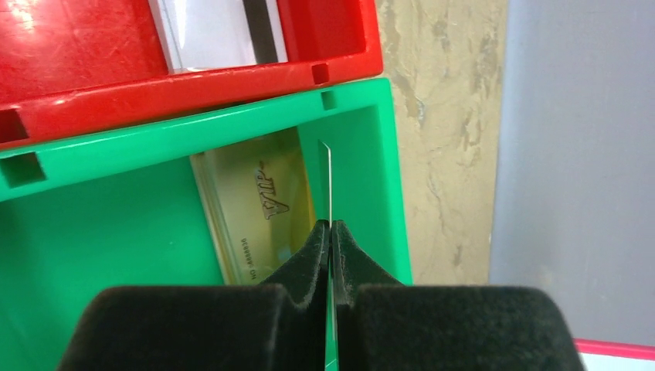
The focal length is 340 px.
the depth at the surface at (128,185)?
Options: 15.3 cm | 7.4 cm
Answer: 15.3 cm
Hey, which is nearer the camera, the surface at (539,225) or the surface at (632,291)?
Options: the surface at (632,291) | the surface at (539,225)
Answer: the surface at (632,291)
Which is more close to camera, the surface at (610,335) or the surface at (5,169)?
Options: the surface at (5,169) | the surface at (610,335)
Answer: the surface at (5,169)
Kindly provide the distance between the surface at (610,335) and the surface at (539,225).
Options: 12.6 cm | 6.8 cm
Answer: 12.6 cm
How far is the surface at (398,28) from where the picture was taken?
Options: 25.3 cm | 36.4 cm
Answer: 25.3 cm
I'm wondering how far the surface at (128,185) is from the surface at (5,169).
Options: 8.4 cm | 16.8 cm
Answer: 8.4 cm
